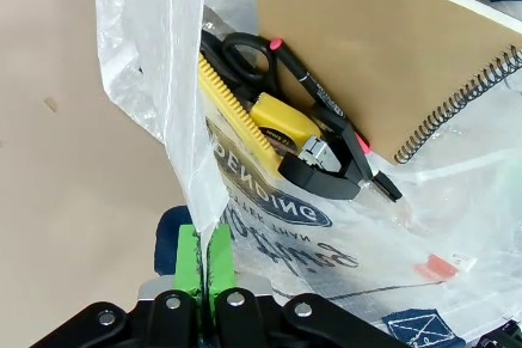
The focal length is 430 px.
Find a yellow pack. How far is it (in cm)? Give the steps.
Pixel: (278, 116)
Opposite edges: (273, 138), (294, 109)
Size in pixels = √((294 − 273)² + (138 − 109)²) = 36 px
True size ≈ 2.3 cm
Depth = focal length × true size / size in pixels = 430 × 2.3 / 36 = 27.5 cm
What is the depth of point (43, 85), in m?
0.323
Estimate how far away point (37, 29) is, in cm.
31.1
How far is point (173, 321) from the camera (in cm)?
9.4
